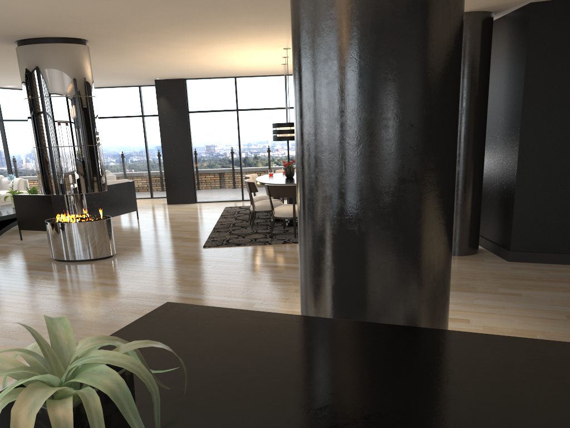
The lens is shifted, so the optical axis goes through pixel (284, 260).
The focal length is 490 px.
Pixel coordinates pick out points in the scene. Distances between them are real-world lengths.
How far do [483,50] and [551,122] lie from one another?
1.09 meters

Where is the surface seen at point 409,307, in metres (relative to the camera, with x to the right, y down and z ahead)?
(0.62, 0.23, 2.44)

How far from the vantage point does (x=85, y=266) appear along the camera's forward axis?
628cm

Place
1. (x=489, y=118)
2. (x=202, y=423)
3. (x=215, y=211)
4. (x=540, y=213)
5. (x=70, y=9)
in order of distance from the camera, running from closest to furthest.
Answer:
(x=202, y=423), (x=70, y=9), (x=540, y=213), (x=489, y=118), (x=215, y=211)

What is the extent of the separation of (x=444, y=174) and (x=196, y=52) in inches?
236

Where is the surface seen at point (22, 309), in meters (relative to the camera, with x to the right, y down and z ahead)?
(-2.55, 0.47, 4.77)

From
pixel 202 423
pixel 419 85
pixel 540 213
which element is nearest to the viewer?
pixel 202 423

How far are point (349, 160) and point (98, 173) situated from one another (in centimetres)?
497

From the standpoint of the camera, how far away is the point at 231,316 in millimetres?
1434

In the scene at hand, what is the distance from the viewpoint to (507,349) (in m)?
1.16

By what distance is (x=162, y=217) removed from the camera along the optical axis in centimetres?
975

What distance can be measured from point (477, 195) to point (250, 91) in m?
6.58

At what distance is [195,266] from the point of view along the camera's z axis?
6068mm

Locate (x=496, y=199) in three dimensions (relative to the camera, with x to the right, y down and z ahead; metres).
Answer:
(2.57, -0.74, 5.97)

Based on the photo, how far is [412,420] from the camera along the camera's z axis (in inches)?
35.2

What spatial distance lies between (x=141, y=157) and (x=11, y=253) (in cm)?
578

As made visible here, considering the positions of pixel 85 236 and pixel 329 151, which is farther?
pixel 85 236

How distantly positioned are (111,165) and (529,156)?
10.1 m

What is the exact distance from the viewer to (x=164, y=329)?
136cm

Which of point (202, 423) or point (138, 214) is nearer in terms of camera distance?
point (202, 423)

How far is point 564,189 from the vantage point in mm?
5329

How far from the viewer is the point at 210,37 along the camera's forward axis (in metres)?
6.19

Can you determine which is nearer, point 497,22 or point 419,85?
point 419,85
